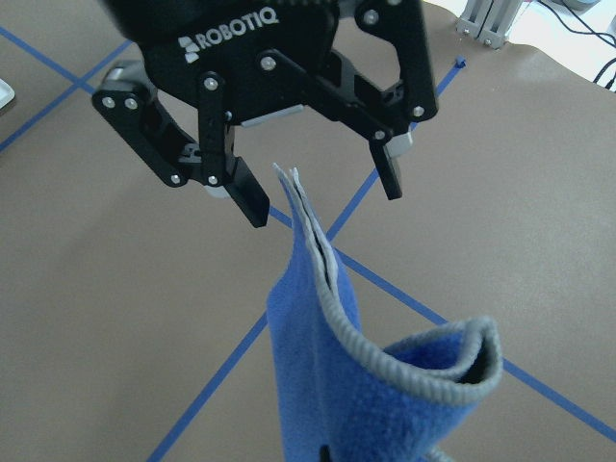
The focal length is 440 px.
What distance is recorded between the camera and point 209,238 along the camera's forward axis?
49.9 centimetres

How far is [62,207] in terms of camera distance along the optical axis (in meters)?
0.517

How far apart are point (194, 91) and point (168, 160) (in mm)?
45

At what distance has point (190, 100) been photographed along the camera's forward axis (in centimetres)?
16.9

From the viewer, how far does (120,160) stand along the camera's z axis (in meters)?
0.543

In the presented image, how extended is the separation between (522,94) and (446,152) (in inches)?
5.63

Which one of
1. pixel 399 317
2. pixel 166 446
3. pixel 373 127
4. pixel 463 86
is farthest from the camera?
pixel 463 86

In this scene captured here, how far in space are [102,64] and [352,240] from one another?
424 mm

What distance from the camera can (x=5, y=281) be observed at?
0.479m

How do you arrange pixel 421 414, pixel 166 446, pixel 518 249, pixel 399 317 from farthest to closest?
pixel 518 249 > pixel 399 317 > pixel 166 446 > pixel 421 414

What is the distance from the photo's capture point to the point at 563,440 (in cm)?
41.0

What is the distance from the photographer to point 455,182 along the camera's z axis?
0.527 metres

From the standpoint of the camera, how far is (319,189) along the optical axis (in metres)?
0.524

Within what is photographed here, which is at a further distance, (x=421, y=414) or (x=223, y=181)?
(x=223, y=181)

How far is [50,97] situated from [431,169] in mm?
501

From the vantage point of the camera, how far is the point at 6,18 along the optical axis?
64.9cm

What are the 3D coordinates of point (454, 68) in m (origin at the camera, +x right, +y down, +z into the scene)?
(0.197, -0.217, 0.601)

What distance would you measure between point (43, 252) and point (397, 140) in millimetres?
451

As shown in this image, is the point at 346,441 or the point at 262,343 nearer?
the point at 346,441

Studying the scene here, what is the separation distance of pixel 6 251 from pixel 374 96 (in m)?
0.483

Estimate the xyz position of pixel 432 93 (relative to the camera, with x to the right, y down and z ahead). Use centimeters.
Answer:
(4.9, -5.4, 17.7)

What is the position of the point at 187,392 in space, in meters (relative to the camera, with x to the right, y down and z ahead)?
(-0.118, 0.157, 0.430)

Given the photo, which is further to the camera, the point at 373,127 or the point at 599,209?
the point at 599,209
